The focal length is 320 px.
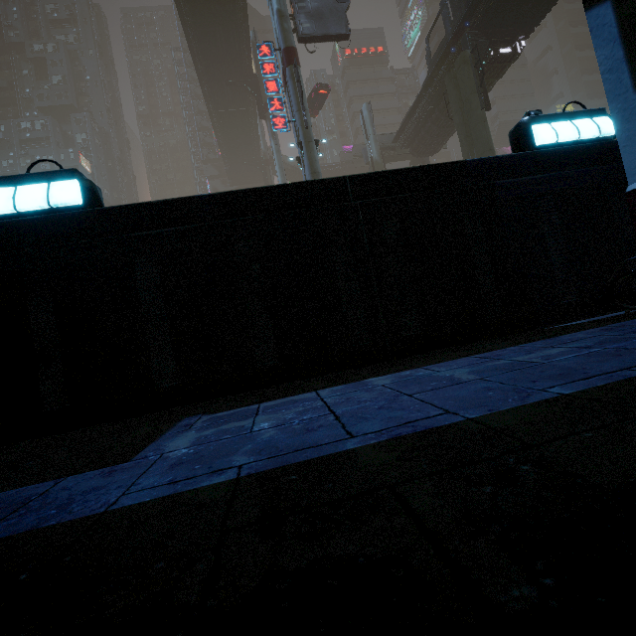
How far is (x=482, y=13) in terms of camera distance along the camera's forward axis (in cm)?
1916

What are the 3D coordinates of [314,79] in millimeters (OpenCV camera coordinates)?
(-647, -44251, 59125)

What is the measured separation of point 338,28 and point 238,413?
25.2 metres

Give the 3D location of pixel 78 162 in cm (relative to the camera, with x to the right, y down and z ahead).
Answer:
(-4023, -2607, 5331)

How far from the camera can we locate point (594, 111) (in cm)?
383

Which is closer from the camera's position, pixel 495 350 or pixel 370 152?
pixel 495 350

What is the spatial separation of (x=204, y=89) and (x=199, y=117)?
24727 millimetres

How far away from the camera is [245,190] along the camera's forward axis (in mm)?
3227

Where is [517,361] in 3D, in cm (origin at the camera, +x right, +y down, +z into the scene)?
(126, 27, 201)

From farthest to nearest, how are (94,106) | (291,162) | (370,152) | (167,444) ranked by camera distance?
(94,106) → (291,162) → (370,152) → (167,444)

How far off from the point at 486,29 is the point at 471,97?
18.2 feet

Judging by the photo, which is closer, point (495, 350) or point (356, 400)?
point (356, 400)

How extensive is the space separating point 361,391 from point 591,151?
4227 mm

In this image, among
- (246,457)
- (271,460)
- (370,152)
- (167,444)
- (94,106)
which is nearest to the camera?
(271,460)

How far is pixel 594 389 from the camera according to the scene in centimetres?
122

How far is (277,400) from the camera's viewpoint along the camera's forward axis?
2.28 meters

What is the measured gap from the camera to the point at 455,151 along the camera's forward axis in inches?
2512

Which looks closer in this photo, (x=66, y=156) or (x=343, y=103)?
(x=66, y=156)

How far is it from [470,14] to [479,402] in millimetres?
27826

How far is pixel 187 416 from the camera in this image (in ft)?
7.77

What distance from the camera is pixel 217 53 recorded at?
3098cm

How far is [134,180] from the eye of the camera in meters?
65.3

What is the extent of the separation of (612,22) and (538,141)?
1.06m
